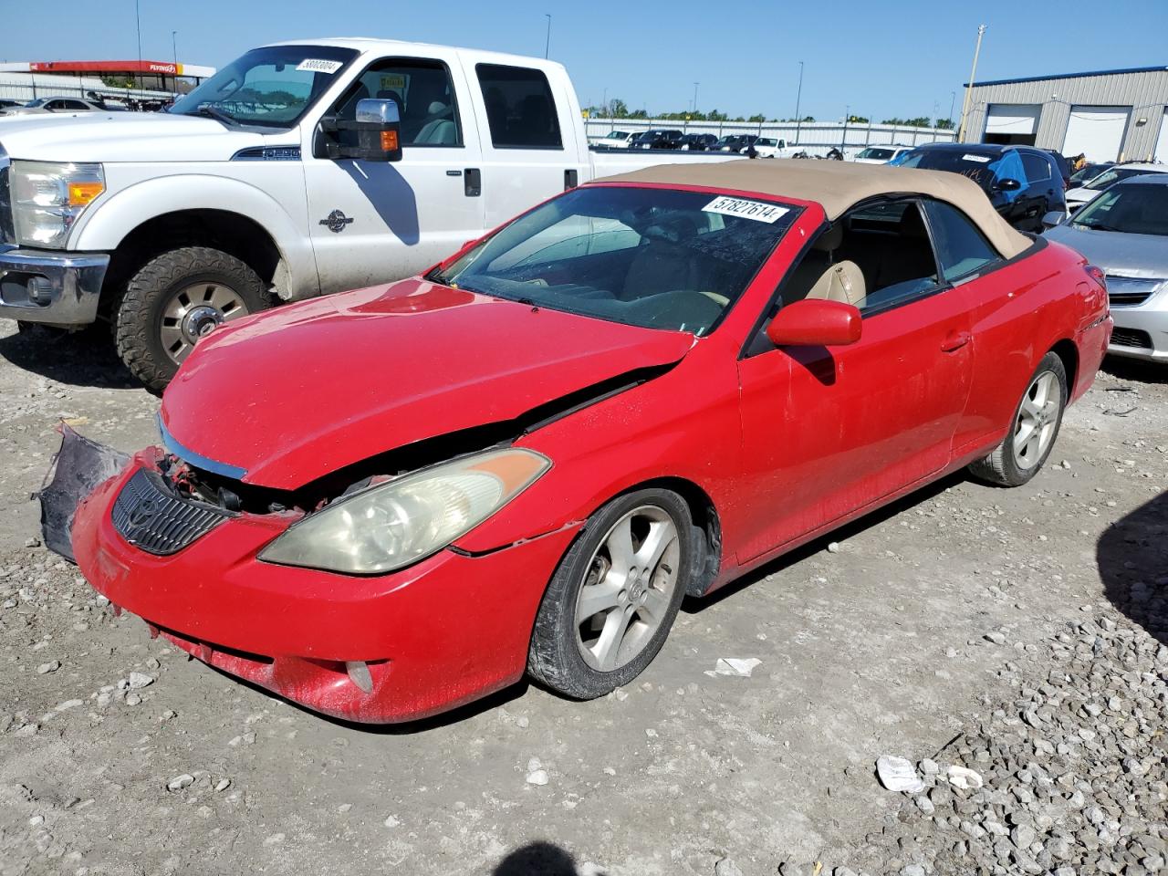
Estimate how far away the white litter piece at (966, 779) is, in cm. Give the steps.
Endpoints: (945, 774), (983, 782)
Real span ~ 11.0 cm
Apparent span = sqrt((983 - 945)**2 + (782 - 774)**2) = 39 px
Focal length ~ 940 px
Depth = focal length * real span / apparent span = 940 * 11.0 / 39 = 265.1 cm
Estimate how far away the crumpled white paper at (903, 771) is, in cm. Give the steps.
Endpoints: (877, 775), (920, 776)
Real span ~ 12.4 cm
Apparent span = sqrt((920 - 877)**2 + (776 - 775)**2) = 43 px
Depth = focal length * real span / apparent span = 940 * 12.4 / 43 = 271.1 cm
